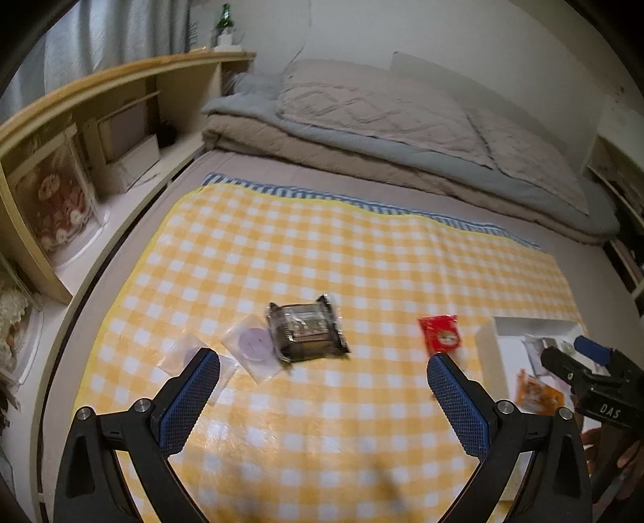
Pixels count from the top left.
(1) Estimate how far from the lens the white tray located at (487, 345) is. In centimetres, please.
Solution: 30.3
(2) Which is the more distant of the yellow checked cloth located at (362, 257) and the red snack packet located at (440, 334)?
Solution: yellow checked cloth
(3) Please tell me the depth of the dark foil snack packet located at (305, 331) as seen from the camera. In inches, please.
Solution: 11.4
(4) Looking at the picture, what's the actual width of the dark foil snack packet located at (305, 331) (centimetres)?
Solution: 8.2
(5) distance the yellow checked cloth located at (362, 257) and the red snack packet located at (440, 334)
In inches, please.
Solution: 7.1
